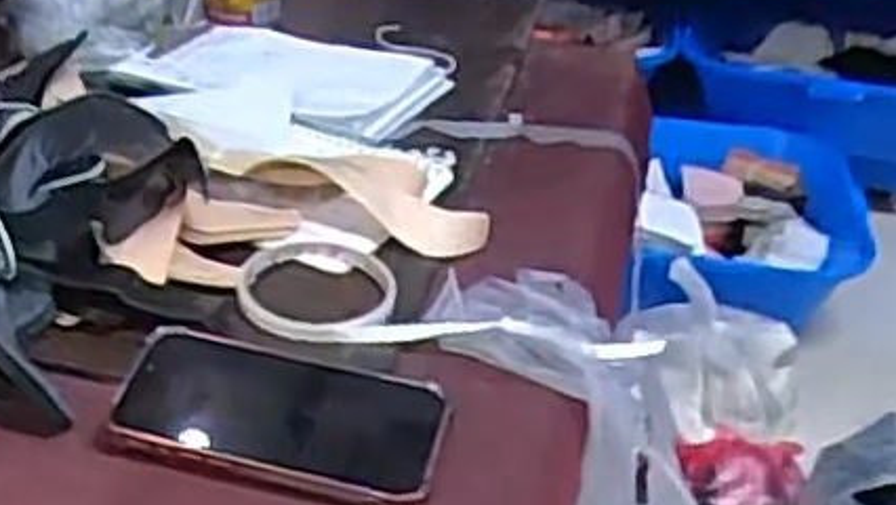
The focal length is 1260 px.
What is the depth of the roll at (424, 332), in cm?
67.7
